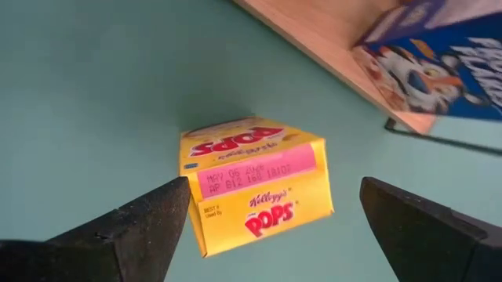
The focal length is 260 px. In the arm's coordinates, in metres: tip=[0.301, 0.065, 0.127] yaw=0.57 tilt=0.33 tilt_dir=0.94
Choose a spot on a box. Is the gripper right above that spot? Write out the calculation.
Box: at (427, 52)
Where the gripper would land: (268, 180)
Offset right in the picture ≈ 0.100 m
Offset up in the picture ≈ 0.061 m
Picture right, in the arm's axes = (cos(yaw), sin(yaw)) = (cos(0.57), sin(0.57)) = (0.842, 0.540)
Picture up, in the arm's axes = (-sin(yaw), cos(yaw)) = (-0.540, 0.842)
Move = offset right × picture right + offset up × picture up = 0.100 × (0.842, 0.540) + 0.061 × (-0.540, 0.842) = (0.051, 0.105) m
New position = tip + move = (0.301, 0.065) + (0.051, 0.105) = (0.352, 0.170) m
Length of the move = √(0.051² + 0.105²) = 0.117 m
Lined up (within 0.02 m)? 0.117 ≥ 0.02, so no
